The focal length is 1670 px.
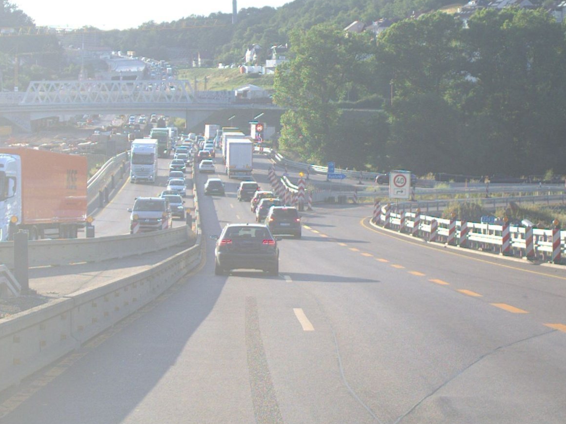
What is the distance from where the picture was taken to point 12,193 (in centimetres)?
6493

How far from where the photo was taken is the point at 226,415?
13.5 m

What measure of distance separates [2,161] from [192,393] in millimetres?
51035

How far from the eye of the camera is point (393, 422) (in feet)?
43.5

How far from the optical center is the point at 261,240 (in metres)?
44.1

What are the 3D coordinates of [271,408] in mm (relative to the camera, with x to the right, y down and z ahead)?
(-96, 1645, 14089)

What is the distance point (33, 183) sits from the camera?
65.2 m

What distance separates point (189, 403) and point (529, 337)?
965 cm

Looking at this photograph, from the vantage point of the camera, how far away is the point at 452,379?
55.5 feet

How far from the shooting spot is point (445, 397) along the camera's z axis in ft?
49.7

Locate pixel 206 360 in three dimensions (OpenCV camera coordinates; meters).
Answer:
(-0.85, 1.64, 18.50)

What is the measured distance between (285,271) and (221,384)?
2827cm

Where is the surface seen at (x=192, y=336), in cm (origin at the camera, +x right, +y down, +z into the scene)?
(-120, 164, 2215)

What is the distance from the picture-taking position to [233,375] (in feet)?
55.8

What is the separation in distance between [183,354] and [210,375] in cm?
232

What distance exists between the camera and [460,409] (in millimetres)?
14045
